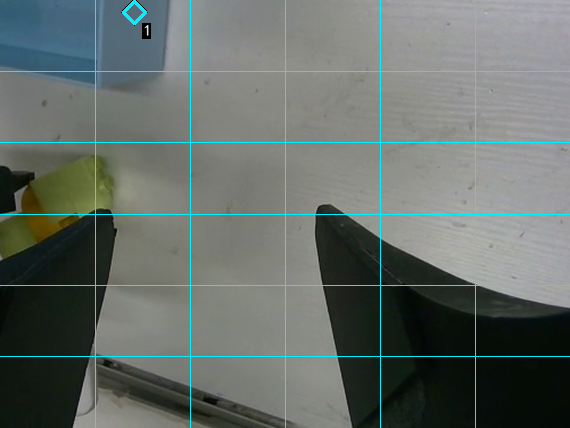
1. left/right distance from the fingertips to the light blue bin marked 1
Left: 4.5 cm.
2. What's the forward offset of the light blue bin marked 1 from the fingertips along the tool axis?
Approx. 13.3 cm.
